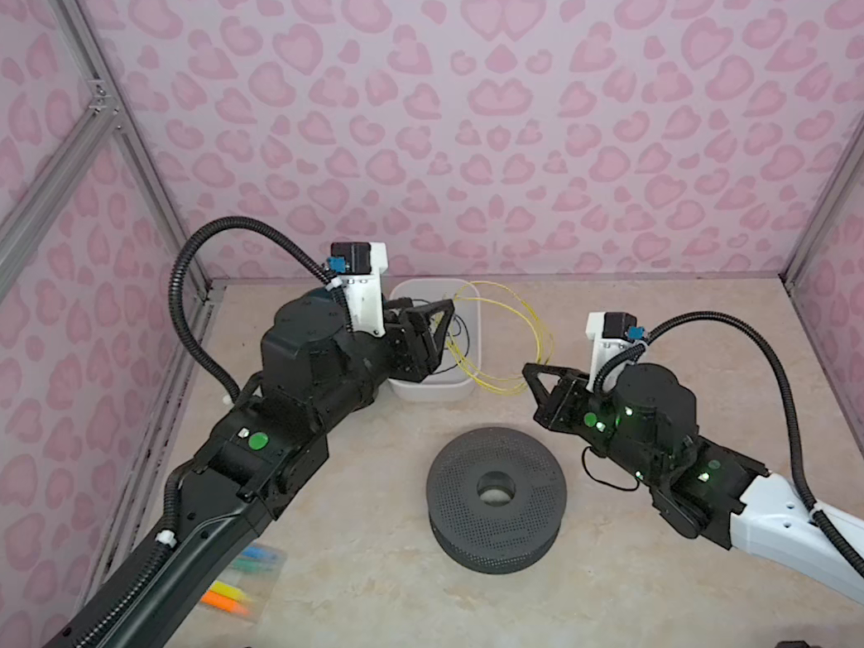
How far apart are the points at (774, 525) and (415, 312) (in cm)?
36.5
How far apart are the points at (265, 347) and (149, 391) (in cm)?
74.5
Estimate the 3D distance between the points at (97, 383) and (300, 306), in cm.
62.1
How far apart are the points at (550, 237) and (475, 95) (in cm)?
32.9
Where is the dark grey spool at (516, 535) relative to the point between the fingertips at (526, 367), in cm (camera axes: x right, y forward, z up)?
-0.7, 7.7, -23.0
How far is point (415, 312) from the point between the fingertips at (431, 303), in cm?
9.1
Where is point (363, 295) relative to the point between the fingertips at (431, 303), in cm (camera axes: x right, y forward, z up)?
-6.0, -9.1, 0.4
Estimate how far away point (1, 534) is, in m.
0.756
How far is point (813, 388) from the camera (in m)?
1.064
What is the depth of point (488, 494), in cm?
93.5
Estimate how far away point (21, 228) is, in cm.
74.5
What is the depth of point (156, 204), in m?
1.082
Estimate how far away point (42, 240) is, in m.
0.775
